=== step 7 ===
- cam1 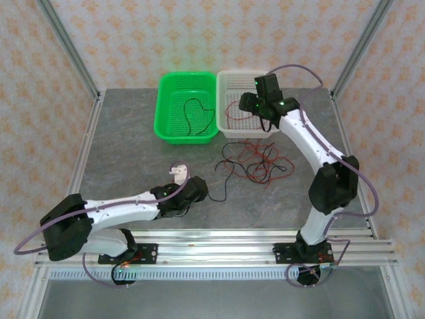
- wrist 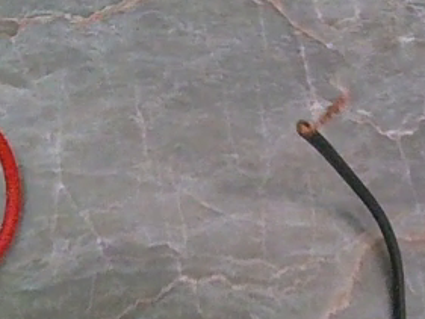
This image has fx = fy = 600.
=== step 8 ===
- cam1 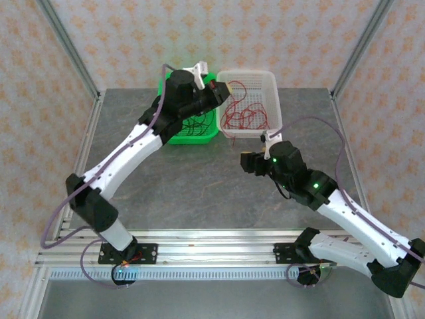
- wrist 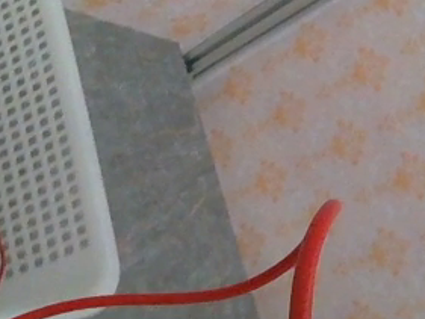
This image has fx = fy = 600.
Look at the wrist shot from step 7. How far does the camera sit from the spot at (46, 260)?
approx. 15.4 centimetres
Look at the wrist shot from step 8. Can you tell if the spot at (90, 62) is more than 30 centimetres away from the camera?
yes
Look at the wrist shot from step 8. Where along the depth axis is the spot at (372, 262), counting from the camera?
approx. 69.3 centimetres
